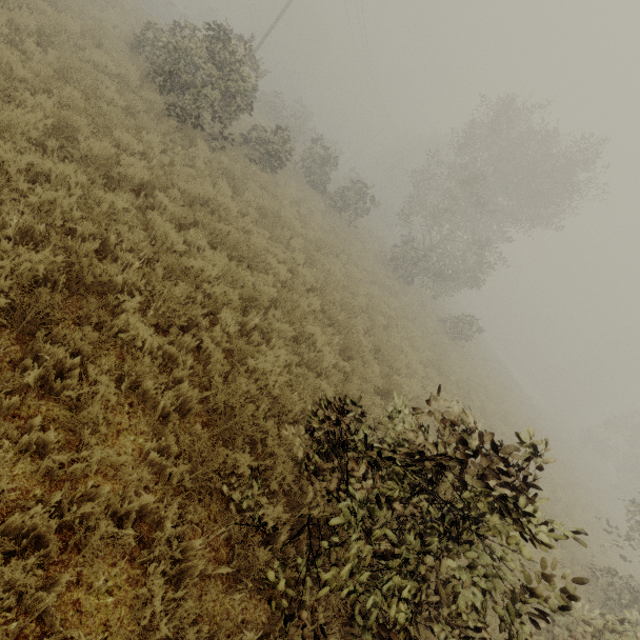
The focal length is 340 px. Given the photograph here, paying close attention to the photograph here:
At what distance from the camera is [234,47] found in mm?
10582

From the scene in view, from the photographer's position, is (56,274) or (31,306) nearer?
(31,306)

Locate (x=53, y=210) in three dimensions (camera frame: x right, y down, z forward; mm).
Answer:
(-3888, -1603, 4903)

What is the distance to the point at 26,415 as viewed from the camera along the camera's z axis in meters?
3.08

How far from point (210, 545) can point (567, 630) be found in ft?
22.3

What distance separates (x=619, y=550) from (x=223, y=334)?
2254 cm

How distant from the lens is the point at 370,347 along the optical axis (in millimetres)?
10236

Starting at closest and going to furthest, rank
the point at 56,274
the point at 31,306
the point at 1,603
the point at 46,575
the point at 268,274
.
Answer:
1. the point at 1,603
2. the point at 46,575
3. the point at 31,306
4. the point at 56,274
5. the point at 268,274

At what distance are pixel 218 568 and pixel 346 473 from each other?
1490 mm

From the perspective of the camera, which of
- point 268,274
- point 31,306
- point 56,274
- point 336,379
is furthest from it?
point 268,274

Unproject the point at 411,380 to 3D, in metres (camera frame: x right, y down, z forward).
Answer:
(2.72, 1.80, 10.03)

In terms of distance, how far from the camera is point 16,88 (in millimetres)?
5953

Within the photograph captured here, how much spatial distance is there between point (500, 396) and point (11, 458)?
78.1ft

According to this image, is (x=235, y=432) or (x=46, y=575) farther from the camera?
(x=235, y=432)

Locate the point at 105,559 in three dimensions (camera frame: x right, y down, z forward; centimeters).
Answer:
(-180, 201, 280)

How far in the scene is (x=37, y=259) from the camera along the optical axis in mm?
3526

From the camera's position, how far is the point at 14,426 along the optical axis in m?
2.84

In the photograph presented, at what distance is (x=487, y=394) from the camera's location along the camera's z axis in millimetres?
17765

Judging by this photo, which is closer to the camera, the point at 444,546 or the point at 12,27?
the point at 444,546

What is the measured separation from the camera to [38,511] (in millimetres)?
2453
